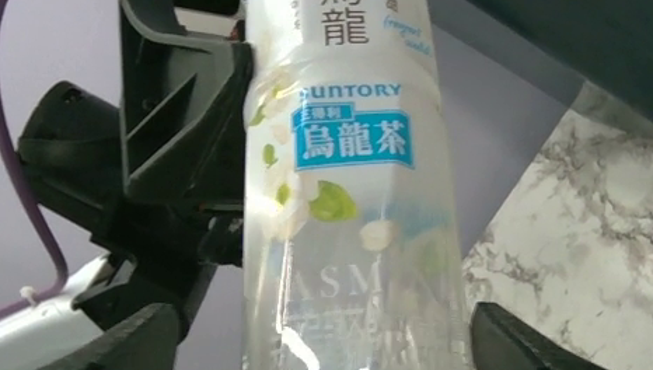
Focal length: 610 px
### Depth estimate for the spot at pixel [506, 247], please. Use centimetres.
66.3 centimetres

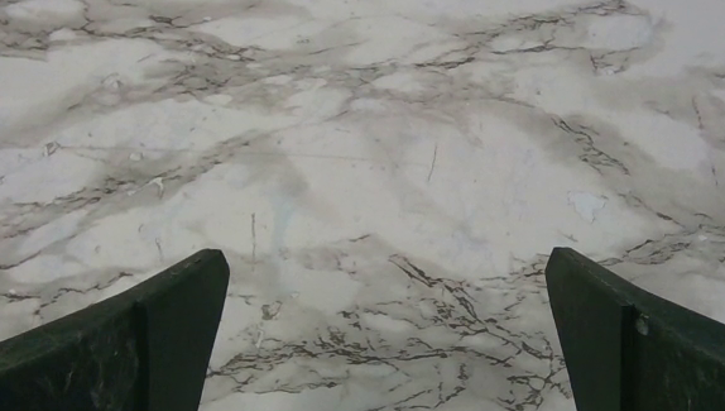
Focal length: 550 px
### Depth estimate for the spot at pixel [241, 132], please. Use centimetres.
26.1 centimetres

